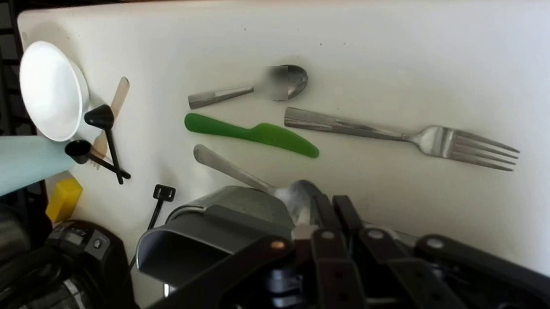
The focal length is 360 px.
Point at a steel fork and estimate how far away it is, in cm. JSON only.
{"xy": [352, 130], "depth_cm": 33.9}
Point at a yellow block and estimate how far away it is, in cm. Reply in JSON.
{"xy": [63, 199], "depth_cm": 57.9}
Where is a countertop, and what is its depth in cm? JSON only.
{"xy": [391, 64], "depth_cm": 31.2}
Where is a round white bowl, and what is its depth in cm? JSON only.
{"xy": [48, 90], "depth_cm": 52.9}
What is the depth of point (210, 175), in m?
0.446
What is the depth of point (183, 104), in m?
0.438
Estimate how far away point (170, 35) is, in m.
0.420
